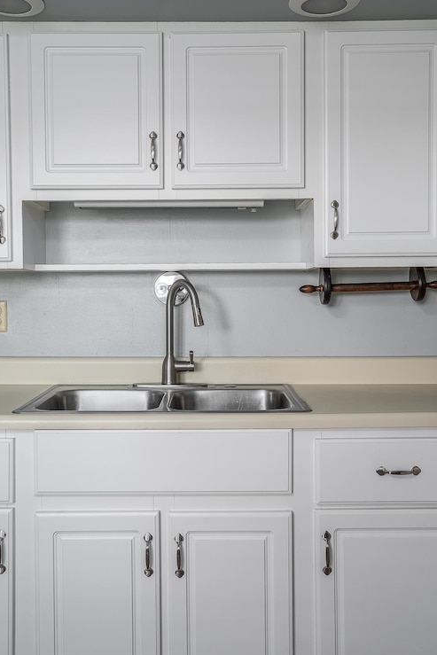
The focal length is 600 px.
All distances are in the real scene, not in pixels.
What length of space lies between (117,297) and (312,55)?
1.08m

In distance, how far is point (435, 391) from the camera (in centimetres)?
209

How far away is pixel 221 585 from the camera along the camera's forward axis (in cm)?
165

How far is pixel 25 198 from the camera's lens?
6.33 ft

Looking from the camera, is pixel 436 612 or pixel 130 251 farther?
pixel 130 251

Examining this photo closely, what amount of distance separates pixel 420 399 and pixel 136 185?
1.13 m

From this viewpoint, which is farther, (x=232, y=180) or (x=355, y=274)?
(x=355, y=274)

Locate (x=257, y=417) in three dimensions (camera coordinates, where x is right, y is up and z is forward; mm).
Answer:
(106, -247, 1648)

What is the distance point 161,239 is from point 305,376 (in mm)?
738

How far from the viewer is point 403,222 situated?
6.39ft

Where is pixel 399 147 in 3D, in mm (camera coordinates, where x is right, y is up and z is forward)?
(580, 578, 1929)

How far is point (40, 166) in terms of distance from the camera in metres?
1.91

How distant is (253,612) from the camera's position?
166 cm

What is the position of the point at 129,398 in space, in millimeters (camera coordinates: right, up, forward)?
(-312, -249, 2115)

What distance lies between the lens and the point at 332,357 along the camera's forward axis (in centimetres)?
224

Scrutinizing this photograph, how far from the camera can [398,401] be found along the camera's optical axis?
1.85 metres

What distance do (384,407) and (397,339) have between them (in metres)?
0.60

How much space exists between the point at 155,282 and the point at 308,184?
675 mm

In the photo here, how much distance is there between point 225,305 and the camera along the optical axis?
2.27 meters

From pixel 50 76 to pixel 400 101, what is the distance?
3.66 feet

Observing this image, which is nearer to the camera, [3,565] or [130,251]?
[3,565]
